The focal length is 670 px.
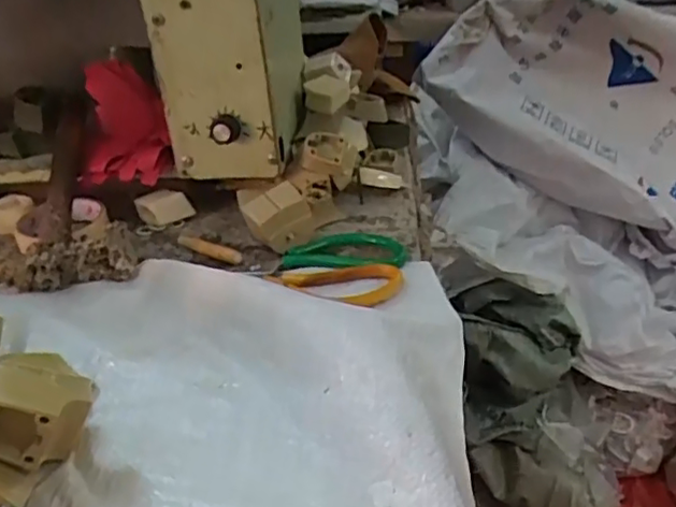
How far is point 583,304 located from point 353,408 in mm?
758

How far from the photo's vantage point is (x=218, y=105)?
603 mm

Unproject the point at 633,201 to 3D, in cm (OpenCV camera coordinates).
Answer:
(49.0, -8.6, 110.3)

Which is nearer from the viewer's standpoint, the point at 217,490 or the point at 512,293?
the point at 217,490

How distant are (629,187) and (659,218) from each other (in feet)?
0.29

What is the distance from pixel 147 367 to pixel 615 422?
85.6cm

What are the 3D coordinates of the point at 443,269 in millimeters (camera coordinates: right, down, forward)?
(156, 23, 987)

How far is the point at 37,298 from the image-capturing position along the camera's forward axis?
54.5 cm

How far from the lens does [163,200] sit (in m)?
0.64

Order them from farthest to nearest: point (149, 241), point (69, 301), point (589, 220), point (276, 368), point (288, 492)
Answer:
point (589, 220)
point (149, 241)
point (69, 301)
point (276, 368)
point (288, 492)

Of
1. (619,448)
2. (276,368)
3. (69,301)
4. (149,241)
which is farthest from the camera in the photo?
(619,448)

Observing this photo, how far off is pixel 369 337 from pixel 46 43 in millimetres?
711

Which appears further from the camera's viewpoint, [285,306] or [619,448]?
[619,448]

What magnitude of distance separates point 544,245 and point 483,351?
232 mm

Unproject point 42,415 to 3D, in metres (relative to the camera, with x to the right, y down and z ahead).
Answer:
(-0.133, 0.073, 0.301)

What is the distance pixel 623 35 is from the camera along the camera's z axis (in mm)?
1167

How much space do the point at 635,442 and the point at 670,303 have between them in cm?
24.4

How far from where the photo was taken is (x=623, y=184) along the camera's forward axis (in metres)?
1.09

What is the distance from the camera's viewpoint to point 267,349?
1.446 ft

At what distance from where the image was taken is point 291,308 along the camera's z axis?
1.484ft

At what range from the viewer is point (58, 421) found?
0.31m

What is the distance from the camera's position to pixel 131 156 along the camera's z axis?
0.63m
